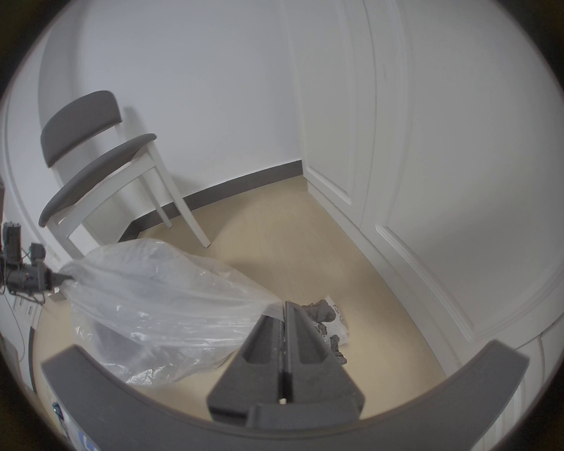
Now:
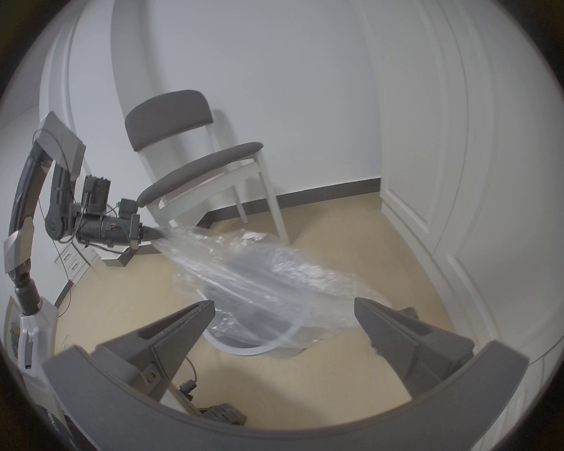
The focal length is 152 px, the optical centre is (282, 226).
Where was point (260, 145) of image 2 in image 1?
[152, 136]
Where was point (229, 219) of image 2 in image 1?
[154, 226]
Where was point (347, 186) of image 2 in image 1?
[272, 172]
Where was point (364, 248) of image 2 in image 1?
[288, 233]
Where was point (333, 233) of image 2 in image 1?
[256, 222]
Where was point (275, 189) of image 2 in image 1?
[195, 185]
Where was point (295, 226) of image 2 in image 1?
[217, 221]
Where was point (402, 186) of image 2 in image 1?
[320, 161]
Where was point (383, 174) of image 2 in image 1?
[302, 153]
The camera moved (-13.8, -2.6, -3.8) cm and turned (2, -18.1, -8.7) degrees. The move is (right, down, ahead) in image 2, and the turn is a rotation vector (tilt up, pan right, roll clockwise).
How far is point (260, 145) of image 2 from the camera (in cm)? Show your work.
In image 1: (152, 136)
Lens distortion: too large to triangulate
Estimated depth ≈ 42.5 cm
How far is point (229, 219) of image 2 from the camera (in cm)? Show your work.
In image 1: (154, 226)
Lens distortion: too large to triangulate
Estimated depth ≈ 102.2 cm
